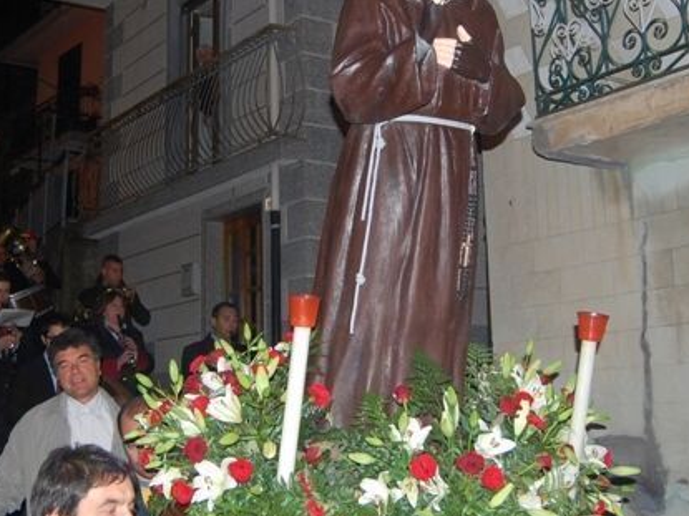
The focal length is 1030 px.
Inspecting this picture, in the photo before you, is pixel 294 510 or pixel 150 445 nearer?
pixel 294 510

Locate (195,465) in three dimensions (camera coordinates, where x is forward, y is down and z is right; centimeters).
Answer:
(277, 55, -40)

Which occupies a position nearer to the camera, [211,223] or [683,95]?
[683,95]

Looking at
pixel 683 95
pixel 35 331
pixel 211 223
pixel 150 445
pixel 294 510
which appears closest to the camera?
pixel 294 510

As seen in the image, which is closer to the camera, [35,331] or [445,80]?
[445,80]

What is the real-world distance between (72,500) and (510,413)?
1.19 m

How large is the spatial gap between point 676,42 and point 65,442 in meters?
4.87

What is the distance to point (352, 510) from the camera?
2.58 metres

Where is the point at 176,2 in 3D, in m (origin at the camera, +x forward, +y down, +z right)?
(13.28, -3.36, -2.20)

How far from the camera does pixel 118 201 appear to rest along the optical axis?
13.1 m

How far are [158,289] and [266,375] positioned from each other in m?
10.2

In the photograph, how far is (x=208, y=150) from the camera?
39.6ft

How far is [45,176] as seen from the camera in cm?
1668

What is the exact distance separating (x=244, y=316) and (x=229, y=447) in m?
8.90

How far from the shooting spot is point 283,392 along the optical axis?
3.02m

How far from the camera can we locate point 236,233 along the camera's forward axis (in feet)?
38.9

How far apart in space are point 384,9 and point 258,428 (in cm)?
137

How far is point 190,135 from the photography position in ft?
39.5

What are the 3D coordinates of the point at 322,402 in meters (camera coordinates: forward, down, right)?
(2.82, 0.39, -0.06)

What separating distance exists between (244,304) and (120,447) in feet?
23.0

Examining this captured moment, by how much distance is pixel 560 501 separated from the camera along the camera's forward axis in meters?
2.67

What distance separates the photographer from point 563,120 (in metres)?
7.51

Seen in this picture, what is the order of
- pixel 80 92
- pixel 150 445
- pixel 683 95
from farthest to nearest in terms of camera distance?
pixel 80 92
pixel 683 95
pixel 150 445
